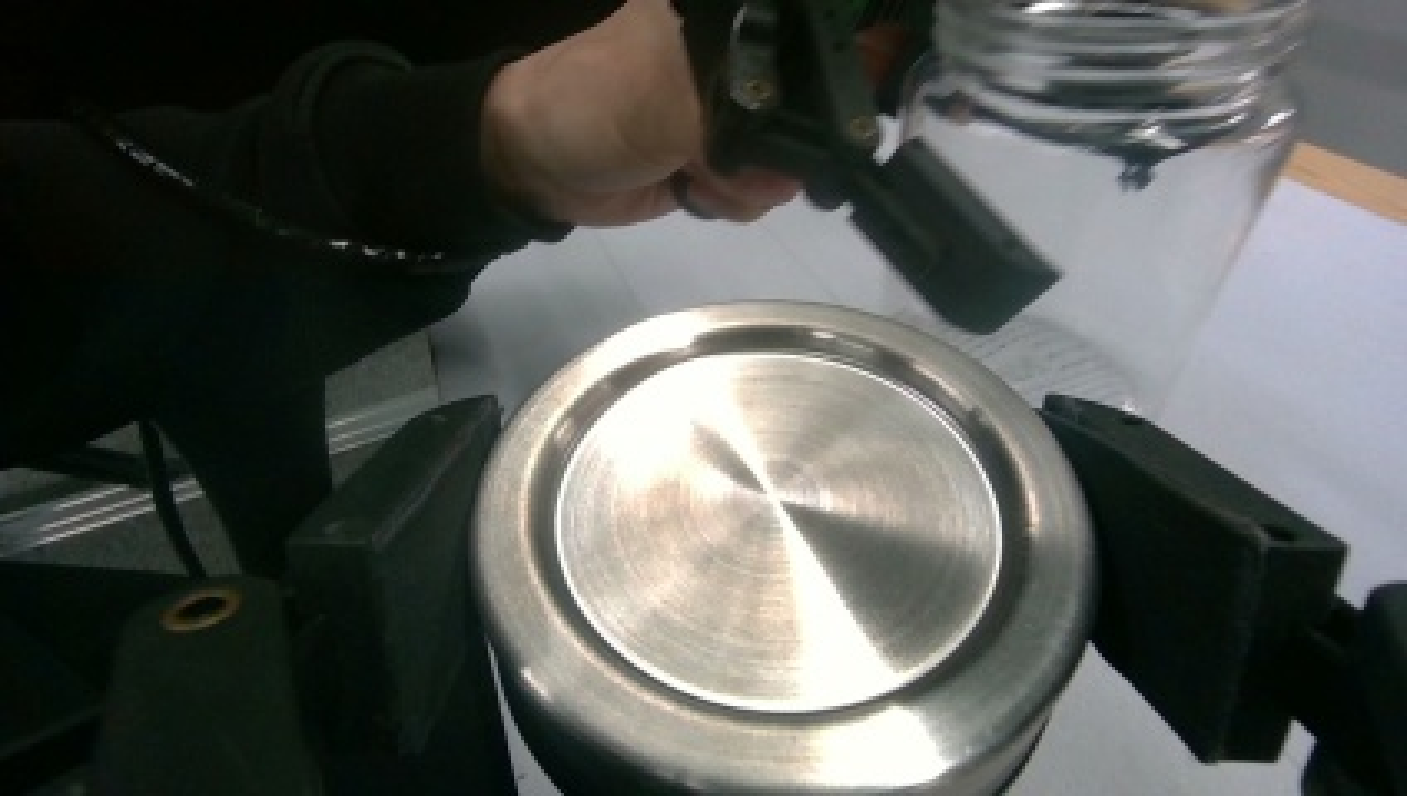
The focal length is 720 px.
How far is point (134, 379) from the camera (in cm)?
28.4
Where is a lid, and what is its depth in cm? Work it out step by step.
Pixel: (781, 532)
Opposite edges: (476, 548), (1093, 548)
Apparent size = 1093 - 476 = 617 px
True size ≈ 6.5 cm
Distance = focal length * true size / apparent size = 720 * 6.5 / 617 = 7.6 cm
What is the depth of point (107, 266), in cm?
25.7
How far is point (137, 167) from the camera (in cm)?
25.0
